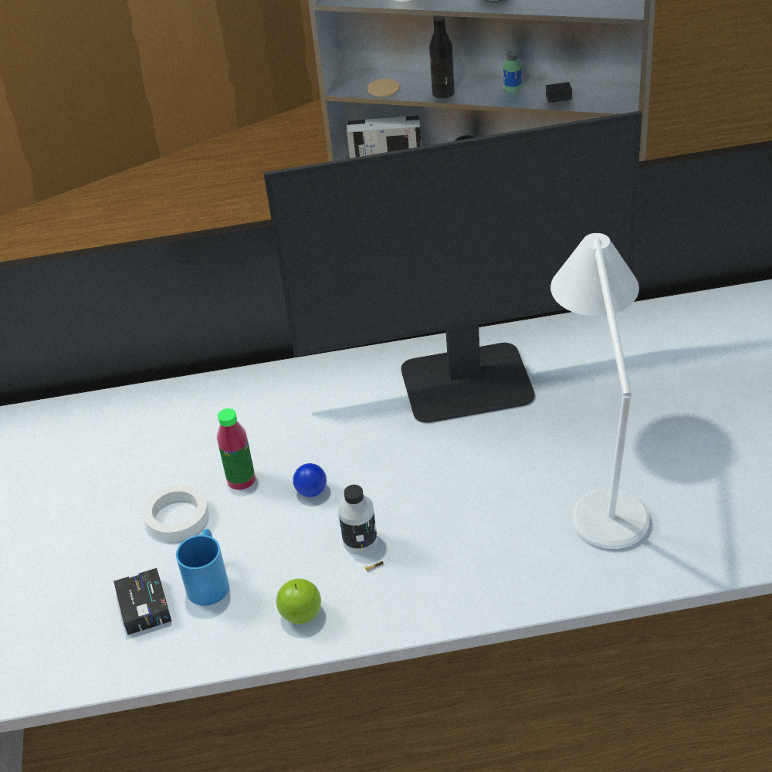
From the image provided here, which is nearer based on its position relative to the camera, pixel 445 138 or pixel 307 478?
pixel 307 478

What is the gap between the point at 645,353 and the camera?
240.2 cm

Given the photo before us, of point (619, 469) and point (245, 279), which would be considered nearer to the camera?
point (619, 469)

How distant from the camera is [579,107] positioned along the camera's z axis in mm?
3386

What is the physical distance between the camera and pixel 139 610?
2.015 meters

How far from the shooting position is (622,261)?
199.4 centimetres

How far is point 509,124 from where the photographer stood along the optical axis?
3634 mm

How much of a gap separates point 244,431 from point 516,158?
626mm

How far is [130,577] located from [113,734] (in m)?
0.802

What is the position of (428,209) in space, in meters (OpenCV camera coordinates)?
(0.068, -0.284, 2.110)

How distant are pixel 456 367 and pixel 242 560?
53.7 centimetres

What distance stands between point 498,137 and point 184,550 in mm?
808

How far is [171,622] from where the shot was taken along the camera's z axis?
79.92 inches

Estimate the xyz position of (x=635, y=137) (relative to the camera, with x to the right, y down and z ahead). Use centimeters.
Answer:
(39.8, -39.5, 208.9)

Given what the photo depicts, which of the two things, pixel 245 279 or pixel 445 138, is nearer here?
pixel 245 279

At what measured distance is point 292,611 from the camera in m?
1.969

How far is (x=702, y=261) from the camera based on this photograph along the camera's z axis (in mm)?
2503
